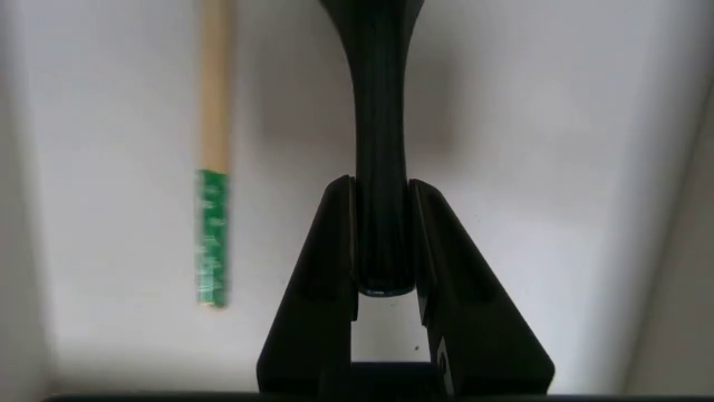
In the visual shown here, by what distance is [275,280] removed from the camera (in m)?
0.214

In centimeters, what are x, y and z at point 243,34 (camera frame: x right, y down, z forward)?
(-5.5, -8.2, 18.1)

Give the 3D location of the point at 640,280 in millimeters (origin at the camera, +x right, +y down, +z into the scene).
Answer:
(151, 43, 192)

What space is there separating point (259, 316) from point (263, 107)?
4.77 inches

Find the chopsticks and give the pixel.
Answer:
[214, 168]

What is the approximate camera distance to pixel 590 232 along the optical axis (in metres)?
0.195

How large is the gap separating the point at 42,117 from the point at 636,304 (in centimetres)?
32.8

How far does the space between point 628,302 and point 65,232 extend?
0.313m

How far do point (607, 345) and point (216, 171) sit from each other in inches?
9.36

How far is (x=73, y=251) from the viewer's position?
20.8cm

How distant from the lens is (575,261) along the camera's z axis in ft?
0.653

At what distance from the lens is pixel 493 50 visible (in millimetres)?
171

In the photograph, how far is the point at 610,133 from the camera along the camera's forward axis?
18.1 centimetres

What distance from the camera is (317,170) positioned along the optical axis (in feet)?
0.646

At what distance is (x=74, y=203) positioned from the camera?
20.1 cm
